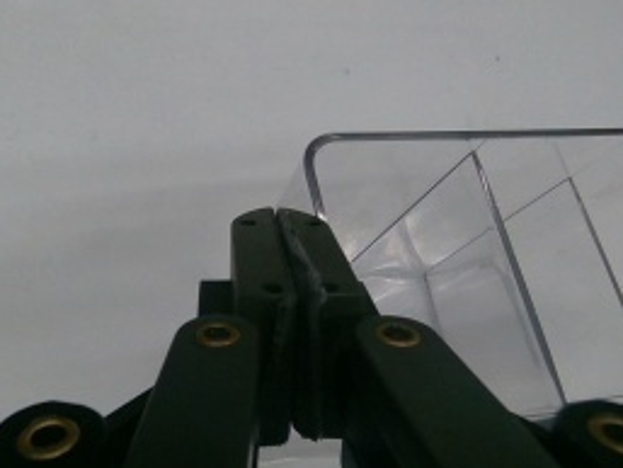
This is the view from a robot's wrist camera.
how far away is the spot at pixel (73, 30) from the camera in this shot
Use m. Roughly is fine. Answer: Roughly 0.22 metres from the viewpoint.
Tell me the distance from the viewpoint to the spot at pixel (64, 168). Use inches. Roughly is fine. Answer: It's roughly 8 inches from the lens.
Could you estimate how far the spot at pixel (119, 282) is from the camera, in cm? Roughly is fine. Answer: Its depth is about 18 centimetres.
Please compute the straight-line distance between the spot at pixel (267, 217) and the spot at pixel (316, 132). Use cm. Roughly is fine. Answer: Estimated: 13 centimetres.
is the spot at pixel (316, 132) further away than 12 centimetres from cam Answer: Yep.
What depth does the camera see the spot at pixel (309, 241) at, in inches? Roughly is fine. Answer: I'd say 4 inches.
